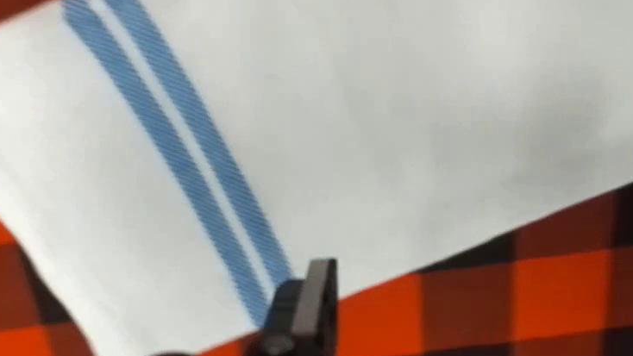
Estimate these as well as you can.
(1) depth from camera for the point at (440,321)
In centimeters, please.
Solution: 27.1 centimeters
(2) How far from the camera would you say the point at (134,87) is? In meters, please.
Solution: 0.236 meters
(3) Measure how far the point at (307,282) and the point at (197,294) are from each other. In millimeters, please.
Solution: 134 millimeters
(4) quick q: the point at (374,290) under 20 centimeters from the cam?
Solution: No
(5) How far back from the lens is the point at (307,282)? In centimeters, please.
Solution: 14.2 centimeters
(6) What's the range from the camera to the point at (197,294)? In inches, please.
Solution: 10.4 inches
